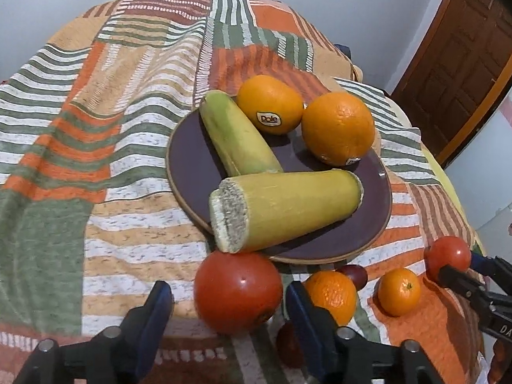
1. I'm about to grab the red tomato seen at (238, 290). How wide is it?
A. 1.4 cm
B. 4.3 cm
C. 2.5 cm
D. 7.6 cm
B.
2. The red tomato seen at (238, 290) and the dark round plate seen at (195, 169): which of them is farther from the lens?
A. the red tomato
B. the dark round plate
B.
3. What is the distance between the dark round plate seen at (195, 169) and the small orange fruit seen at (331, 290), measured point to point?
A. 19.0 cm
B. 4.9 cm
C. 12.1 cm
D. 7.7 cm
C.
4. which is nearer, the small orange fruit seen at (331, 290) or the bedspread seen at (54, 220)
A. the bedspread
B. the small orange fruit
B.
